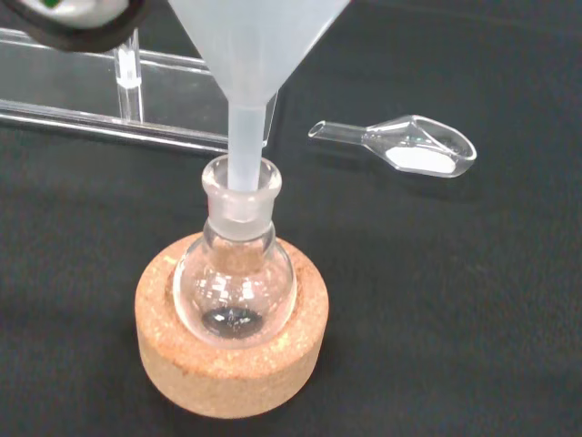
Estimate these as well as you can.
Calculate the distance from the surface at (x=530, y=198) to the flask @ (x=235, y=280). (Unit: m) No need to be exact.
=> 0.23 meters
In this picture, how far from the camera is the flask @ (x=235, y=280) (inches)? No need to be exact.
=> 8 inches
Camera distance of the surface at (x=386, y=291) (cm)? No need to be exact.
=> 28 centimeters
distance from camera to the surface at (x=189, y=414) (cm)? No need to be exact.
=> 22 centimeters
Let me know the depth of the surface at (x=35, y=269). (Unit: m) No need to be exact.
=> 0.26 meters
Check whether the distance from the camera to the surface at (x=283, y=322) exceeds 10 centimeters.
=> Yes
